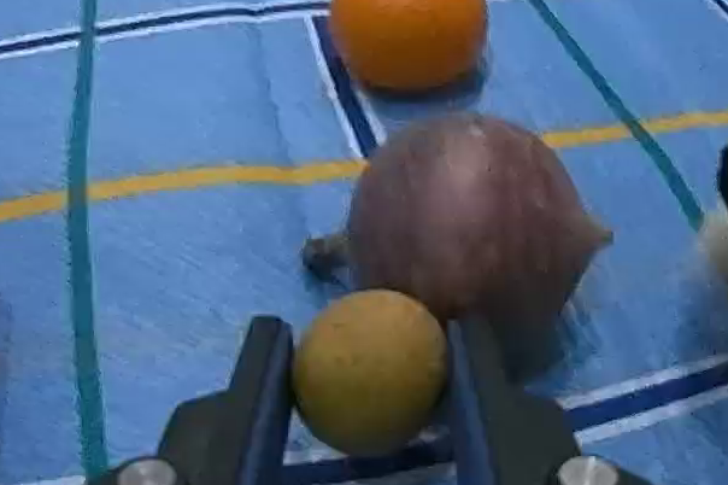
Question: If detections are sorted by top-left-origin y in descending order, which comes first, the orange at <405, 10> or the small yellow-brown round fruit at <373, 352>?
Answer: the small yellow-brown round fruit

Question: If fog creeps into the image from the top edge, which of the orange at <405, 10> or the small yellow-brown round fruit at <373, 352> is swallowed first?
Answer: the orange

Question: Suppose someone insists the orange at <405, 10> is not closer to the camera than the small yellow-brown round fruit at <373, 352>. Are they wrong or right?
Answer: right

